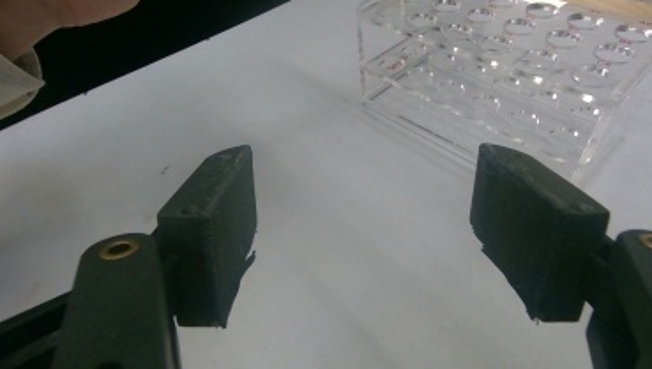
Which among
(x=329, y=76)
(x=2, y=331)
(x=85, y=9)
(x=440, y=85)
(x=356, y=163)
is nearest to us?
(x=2, y=331)

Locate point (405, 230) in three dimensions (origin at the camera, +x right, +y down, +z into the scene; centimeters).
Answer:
(4.4, 2.5, 20.9)

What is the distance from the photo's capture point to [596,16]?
0.200m

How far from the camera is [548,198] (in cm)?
7.6

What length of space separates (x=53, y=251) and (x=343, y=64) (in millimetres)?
249

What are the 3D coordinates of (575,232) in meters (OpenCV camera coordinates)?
(0.048, 0.009, 0.072)

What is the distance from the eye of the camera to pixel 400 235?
0.207 metres

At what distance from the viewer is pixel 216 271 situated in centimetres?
7.6

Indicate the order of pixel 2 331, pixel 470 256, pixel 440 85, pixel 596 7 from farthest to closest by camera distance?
pixel 596 7
pixel 440 85
pixel 470 256
pixel 2 331

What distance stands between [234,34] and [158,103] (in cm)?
12.0

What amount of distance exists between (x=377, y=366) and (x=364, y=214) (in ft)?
0.269

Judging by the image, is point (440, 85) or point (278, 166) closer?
point (440, 85)

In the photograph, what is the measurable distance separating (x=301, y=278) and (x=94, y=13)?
6.12 inches

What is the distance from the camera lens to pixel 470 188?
223 mm

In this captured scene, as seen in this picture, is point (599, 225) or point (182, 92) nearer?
point (599, 225)

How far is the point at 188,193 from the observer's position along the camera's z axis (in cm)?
8.1

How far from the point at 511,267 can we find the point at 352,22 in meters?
0.345

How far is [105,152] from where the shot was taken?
0.939ft

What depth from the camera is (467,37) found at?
0.205 m

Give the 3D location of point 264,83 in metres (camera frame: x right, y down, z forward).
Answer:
(-0.052, -0.085, 0.323)

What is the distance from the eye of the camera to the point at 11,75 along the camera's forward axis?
0.161m

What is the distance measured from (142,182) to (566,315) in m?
0.253
